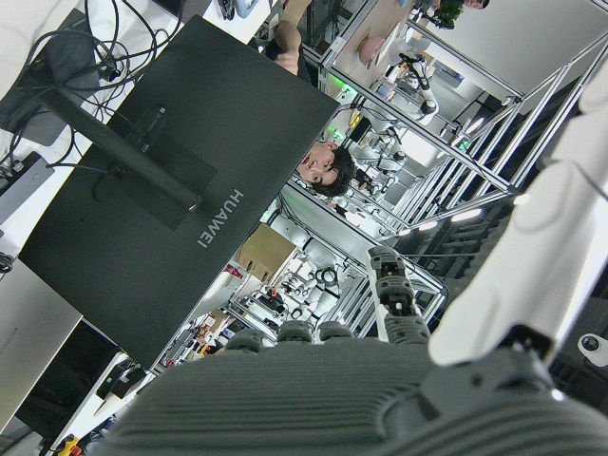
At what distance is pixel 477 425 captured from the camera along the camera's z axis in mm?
100

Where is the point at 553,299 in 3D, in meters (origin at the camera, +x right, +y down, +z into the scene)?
(0.063, 0.017, 0.111)

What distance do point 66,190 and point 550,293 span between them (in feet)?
2.631

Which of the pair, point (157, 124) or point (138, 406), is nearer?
point (138, 406)

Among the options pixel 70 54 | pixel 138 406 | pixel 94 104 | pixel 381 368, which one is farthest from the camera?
pixel 94 104

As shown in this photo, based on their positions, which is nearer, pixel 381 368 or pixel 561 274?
pixel 561 274

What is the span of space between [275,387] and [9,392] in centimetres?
100.9

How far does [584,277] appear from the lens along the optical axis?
0.110 m

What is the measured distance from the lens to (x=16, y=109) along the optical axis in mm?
652

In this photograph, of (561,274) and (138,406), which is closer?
(561,274)

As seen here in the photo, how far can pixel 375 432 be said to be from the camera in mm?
141

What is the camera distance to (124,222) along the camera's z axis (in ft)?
2.397

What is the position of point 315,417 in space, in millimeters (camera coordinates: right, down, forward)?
(3, 56, 132)

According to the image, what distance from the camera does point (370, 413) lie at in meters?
0.144

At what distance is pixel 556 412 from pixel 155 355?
2.276ft

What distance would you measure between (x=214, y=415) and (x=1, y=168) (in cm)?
72.8

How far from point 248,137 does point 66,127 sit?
12.95 inches

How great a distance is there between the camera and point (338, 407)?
13.5 centimetres

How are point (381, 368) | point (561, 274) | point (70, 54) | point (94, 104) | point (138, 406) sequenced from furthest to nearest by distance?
point (94, 104) > point (70, 54) > point (381, 368) > point (138, 406) > point (561, 274)

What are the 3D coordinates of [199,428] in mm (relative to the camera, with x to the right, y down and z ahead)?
(-35, 65, 145)

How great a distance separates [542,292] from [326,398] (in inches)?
2.75

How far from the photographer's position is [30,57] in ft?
1.987

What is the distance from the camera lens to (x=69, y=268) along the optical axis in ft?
2.425
